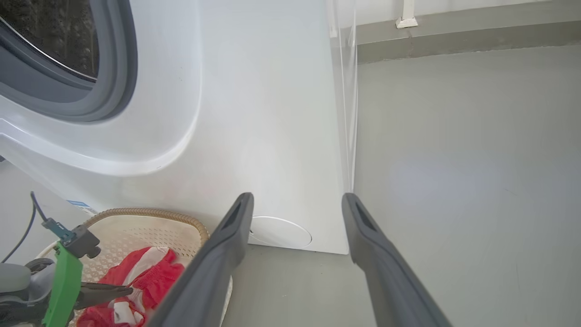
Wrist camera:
1. Tell me if the spot at pixel (228, 92) is nearer to the camera than 7.9 cm.
No.
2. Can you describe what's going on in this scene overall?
A gripper's two dark fingers reach into view in front of a large white appliance with a round door, which looks like a washing machine. At the lower left, a light-coloured basket holds red and white fabric beside another robotic-looking gripper with a green part. The rest of the view is mostly a plain grey floor.
3. Less than 30 cm between the lens and the washing machine at (273, 113)?
Yes.
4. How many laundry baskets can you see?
There is one basket in view.
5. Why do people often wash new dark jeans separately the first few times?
The dye can bleed out and stain lighter items in the same load.
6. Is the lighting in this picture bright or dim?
Bright and fairly even.
7. Camera-to-spot at pixel (416, 112) range?
55.2 cm.
8. i need the depth for the spot at pixel (535, 181)
36.1 cm.
